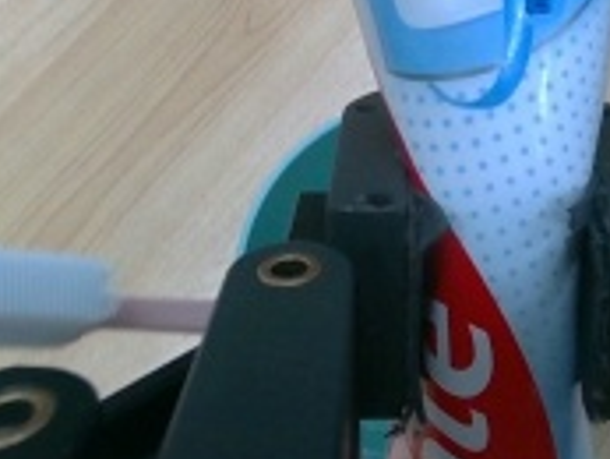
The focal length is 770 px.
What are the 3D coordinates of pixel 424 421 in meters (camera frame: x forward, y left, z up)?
(0.093, -0.015, -0.023)

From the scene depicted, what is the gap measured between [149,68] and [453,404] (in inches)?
9.47

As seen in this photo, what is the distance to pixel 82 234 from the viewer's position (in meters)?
0.29

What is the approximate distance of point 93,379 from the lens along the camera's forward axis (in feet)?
0.89

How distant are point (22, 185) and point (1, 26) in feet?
0.23

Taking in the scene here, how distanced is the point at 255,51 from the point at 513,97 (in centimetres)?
22.9

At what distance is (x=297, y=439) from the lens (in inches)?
2.31

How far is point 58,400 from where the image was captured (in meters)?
0.07

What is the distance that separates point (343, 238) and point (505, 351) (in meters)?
0.02

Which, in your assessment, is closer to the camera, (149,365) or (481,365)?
(481,365)

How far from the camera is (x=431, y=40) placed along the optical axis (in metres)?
0.08

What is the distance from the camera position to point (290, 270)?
0.08 metres

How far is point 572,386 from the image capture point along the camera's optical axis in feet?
0.29

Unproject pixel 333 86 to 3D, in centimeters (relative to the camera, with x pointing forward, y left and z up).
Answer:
(29.3, -1.2, 5.5)

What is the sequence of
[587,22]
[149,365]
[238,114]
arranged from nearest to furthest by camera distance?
[587,22] < [149,365] < [238,114]

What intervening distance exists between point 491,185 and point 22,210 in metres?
0.24

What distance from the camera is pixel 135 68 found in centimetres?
30.4

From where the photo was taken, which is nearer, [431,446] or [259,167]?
[431,446]

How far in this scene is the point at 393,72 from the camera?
0.09 m

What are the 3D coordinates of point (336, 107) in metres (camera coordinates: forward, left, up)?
(0.290, -0.013, 0.046)

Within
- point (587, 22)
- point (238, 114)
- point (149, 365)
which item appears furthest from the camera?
point (238, 114)

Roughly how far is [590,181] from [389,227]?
0.084 feet

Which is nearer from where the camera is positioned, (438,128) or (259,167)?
(438,128)
